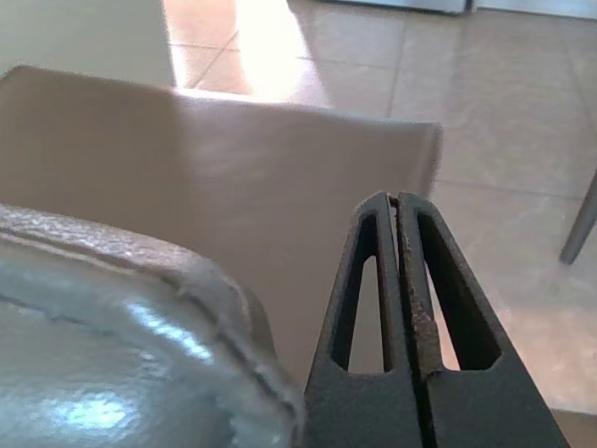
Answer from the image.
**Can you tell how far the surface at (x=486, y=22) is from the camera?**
2129 millimeters

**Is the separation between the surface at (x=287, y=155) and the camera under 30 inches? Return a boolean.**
True

